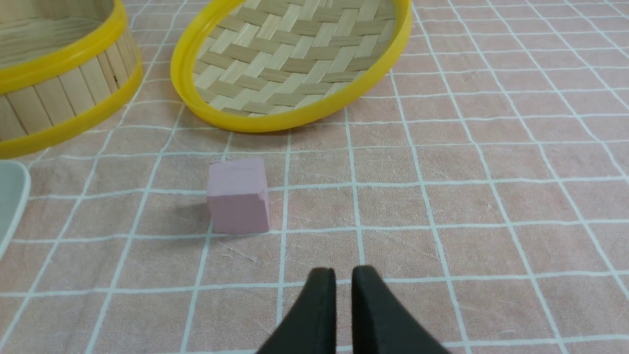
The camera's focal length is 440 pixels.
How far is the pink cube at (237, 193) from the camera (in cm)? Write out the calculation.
Real size ≈ 4.8 cm
Opposite edges: (234, 159), (241, 234)
Apparent size = √((241 - 234)² + (234 - 159)²) = 75 px
Depth = focal length · real size / apparent size = 440 · 4.8 / 75 = 28.2 cm
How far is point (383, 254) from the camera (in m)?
0.27
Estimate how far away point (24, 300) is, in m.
0.26
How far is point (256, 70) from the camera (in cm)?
42.3
